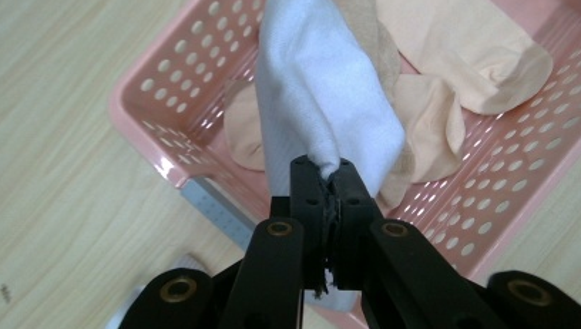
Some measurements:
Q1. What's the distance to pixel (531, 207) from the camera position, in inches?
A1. 6.0 in

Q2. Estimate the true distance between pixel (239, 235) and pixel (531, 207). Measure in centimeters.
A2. 14.8 cm

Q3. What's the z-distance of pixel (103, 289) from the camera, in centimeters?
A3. 24.7 cm

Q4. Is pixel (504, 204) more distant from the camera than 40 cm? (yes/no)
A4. no

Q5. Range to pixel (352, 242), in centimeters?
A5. 8.1 cm

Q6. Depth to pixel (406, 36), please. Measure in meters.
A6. 0.241 m

